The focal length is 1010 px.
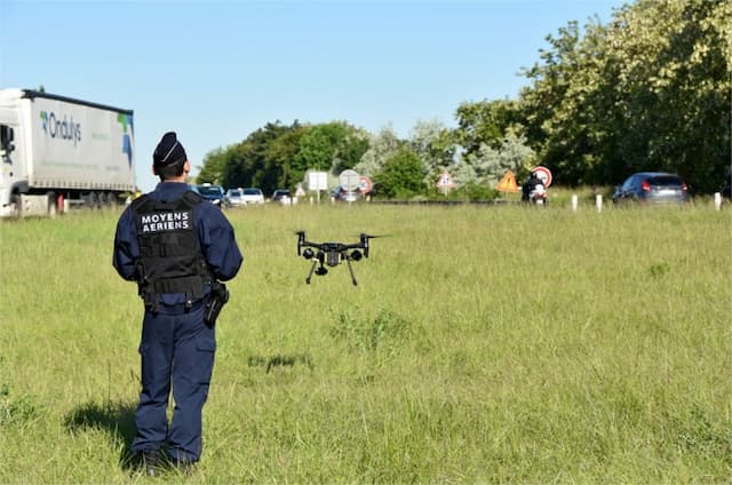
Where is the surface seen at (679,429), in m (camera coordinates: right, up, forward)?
(2.07, -1.23, 6.70)

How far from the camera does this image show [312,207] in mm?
36969

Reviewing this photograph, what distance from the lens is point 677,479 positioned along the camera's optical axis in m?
5.67

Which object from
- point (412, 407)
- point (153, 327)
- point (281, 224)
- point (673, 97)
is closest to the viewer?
point (153, 327)

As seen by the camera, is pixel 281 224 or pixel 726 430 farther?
pixel 281 224

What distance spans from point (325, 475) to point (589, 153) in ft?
204

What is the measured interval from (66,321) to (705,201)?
946 inches

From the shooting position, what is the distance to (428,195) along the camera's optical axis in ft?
224

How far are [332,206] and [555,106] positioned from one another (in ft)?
122

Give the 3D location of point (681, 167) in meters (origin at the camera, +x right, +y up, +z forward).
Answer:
(14.52, 3.45, 46.75)

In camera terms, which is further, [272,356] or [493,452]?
[272,356]

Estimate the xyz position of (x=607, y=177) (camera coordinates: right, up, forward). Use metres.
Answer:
(15.30, 4.09, 64.19)

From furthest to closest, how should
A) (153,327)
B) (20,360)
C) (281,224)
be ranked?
(281,224) → (20,360) → (153,327)

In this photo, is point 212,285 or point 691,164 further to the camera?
point 691,164

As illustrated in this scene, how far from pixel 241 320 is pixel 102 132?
33.3m

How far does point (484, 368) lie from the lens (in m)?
9.34

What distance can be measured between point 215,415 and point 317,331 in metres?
4.26

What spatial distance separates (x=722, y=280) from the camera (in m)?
14.6

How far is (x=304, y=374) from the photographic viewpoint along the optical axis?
9430 millimetres

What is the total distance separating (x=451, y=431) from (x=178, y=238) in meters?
2.26

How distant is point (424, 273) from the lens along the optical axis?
16.6 metres

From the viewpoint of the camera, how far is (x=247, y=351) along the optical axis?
416 inches

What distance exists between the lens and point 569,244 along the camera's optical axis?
20.1m
